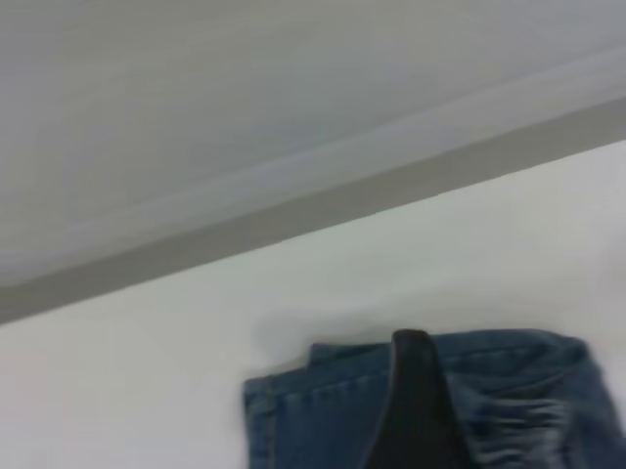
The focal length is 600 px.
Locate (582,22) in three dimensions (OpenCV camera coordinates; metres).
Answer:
(0.188, -0.157, 0.433)

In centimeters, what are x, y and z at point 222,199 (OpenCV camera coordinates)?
(-8.4, -3.6, 51.8)

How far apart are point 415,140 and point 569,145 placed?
138 millimetres

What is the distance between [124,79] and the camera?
35.1 cm

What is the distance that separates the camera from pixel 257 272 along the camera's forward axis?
1.619ft

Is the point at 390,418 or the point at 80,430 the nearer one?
the point at 390,418

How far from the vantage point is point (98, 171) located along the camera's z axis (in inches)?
16.69

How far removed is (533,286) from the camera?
1.594 ft

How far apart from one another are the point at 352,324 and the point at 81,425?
0.732 feet

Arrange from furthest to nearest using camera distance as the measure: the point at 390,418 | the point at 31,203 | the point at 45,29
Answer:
the point at 31,203 > the point at 45,29 > the point at 390,418

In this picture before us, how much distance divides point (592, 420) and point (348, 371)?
17.6 cm

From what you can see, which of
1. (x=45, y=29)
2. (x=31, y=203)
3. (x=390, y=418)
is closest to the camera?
(x=390, y=418)

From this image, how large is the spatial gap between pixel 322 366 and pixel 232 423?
0.266 ft

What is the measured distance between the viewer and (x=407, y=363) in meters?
0.109

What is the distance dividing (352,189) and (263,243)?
0.096 m

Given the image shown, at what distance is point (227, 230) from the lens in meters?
0.523

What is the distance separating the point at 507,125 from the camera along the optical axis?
1.775 ft

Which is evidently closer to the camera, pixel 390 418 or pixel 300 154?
pixel 390 418

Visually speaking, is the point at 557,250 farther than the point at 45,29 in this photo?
Yes

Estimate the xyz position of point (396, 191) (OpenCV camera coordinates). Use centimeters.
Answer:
(6.8, -4.3, 52.7)

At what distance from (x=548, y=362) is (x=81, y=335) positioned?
363mm

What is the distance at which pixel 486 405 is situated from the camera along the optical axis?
439 millimetres

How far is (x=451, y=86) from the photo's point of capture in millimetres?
454
